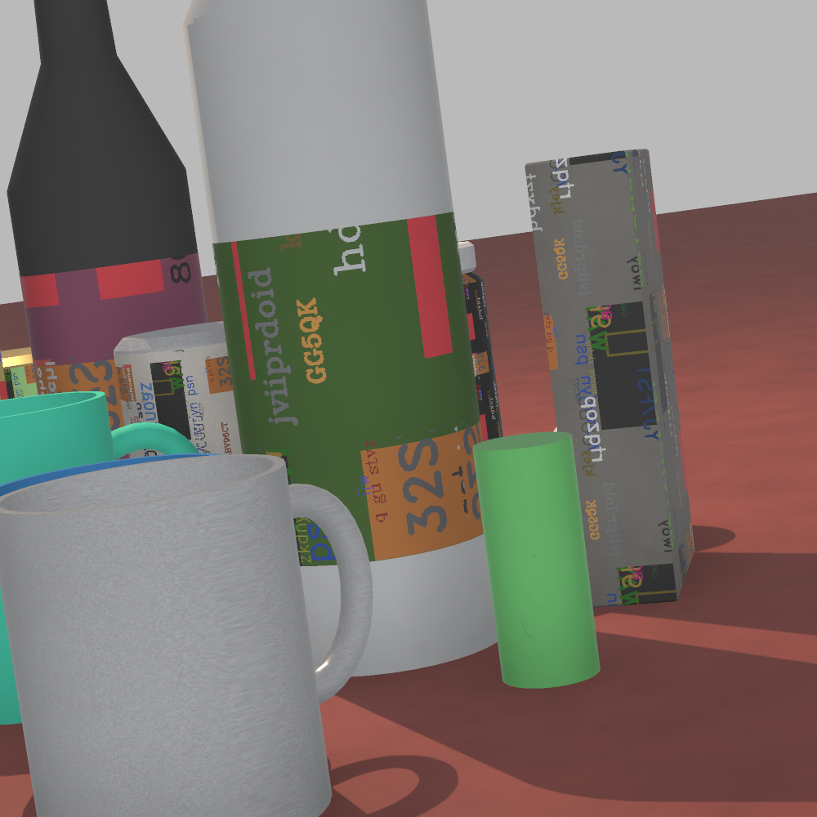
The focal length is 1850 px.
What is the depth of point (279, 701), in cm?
49.0
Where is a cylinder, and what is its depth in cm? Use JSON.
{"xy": [537, 560], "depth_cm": 59.5}
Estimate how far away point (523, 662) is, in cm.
60.1
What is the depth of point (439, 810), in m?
0.49
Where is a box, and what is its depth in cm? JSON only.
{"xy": [613, 369], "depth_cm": 68.5}
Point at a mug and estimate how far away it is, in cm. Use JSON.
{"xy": [176, 638], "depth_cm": 47.3}
